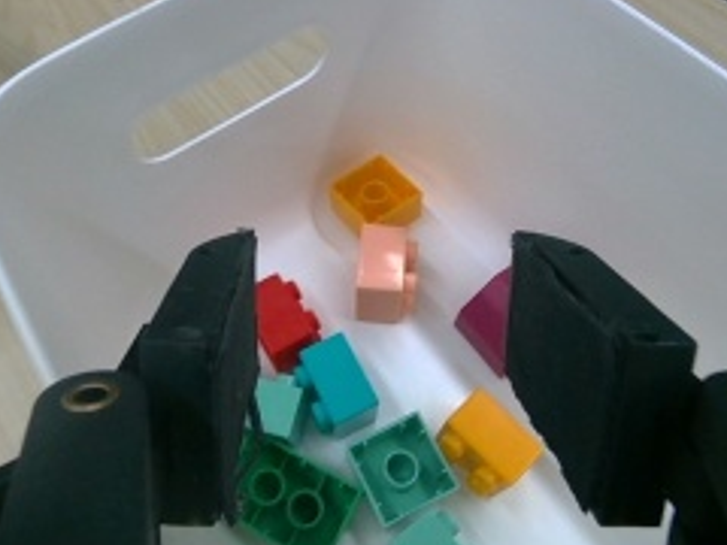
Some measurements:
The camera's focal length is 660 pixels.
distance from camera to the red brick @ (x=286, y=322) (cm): 26.0
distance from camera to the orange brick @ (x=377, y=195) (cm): 31.3
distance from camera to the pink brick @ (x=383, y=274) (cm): 27.4
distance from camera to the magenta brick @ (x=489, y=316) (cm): 27.2
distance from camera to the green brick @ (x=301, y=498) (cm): 24.4
